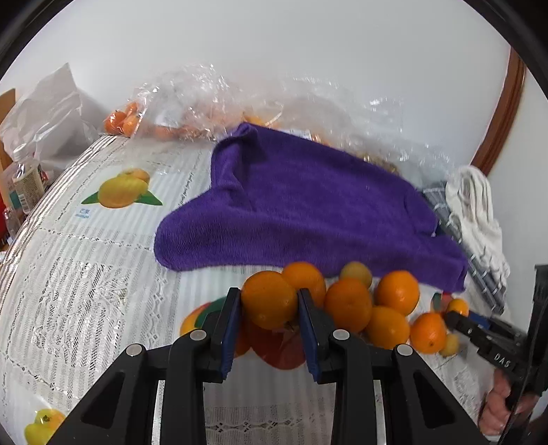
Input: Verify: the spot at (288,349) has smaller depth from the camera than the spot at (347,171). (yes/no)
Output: yes
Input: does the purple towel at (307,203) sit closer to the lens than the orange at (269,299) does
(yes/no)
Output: no
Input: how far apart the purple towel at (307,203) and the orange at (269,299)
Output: 153 mm
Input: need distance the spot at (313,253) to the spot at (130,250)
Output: 141 mm
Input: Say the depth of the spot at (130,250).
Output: 136 mm
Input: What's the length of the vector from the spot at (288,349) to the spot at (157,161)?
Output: 239 mm
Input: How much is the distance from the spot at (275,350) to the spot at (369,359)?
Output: 75 mm
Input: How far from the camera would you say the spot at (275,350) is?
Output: 117 mm
